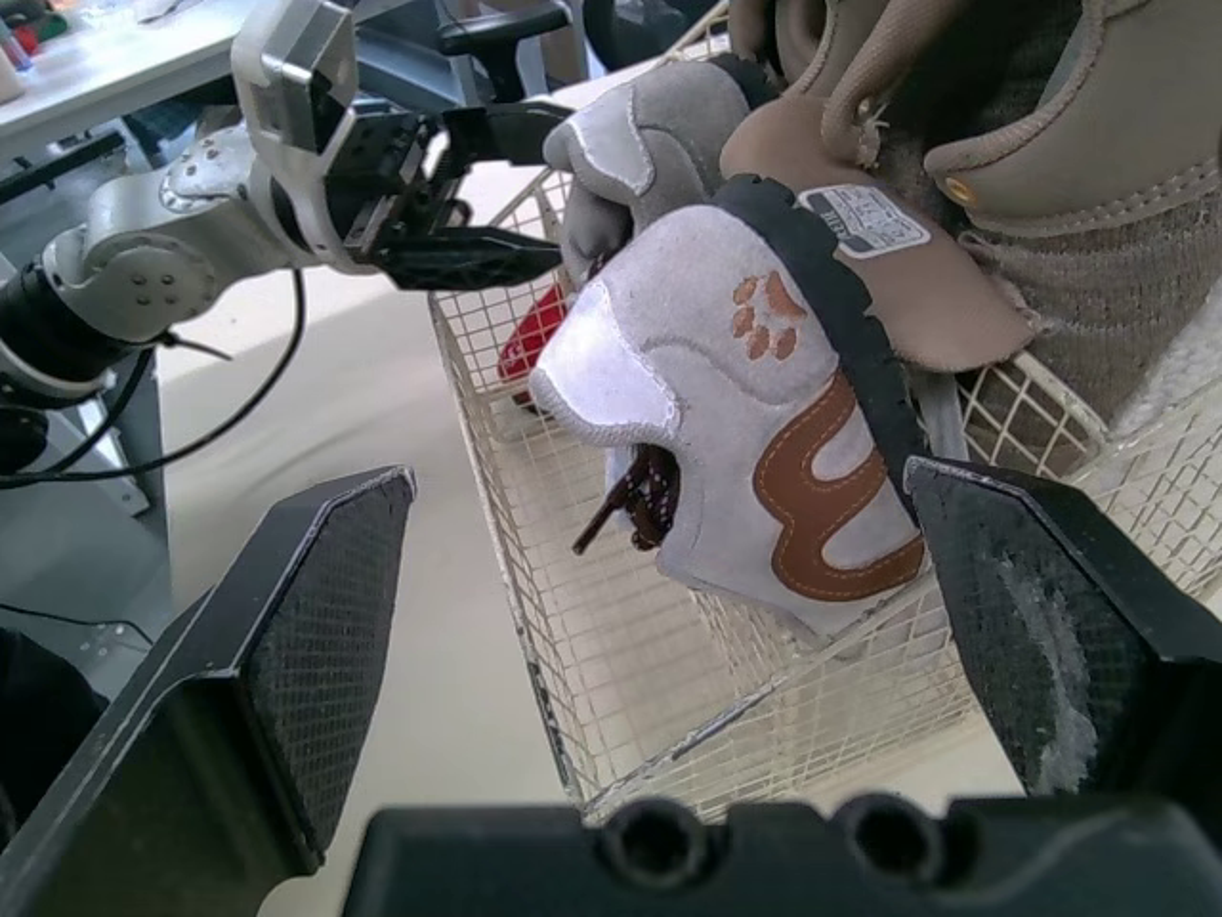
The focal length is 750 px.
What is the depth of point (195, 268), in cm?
33.1
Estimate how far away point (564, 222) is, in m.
0.249
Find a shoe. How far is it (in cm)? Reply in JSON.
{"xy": [745, 363], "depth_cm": 14.9}
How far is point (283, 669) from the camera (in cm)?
6.6
